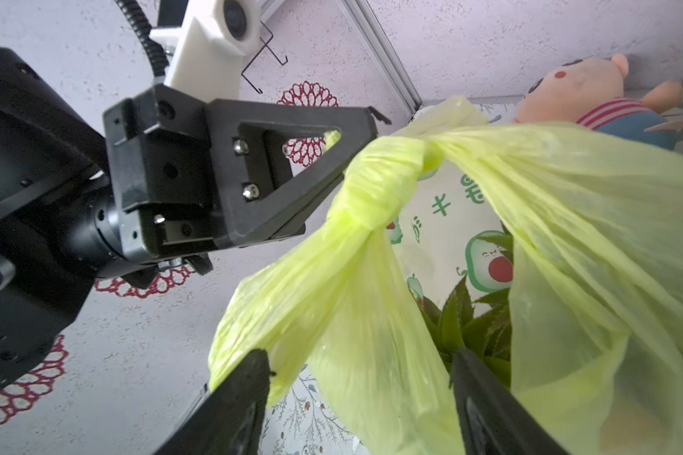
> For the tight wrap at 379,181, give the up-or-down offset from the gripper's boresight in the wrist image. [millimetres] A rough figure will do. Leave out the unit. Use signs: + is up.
50
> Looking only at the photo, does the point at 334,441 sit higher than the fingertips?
no
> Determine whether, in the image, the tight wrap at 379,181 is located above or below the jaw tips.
above
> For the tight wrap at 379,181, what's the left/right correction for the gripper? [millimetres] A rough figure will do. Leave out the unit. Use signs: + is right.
6
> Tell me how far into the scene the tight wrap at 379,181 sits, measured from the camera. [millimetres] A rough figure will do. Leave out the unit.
104
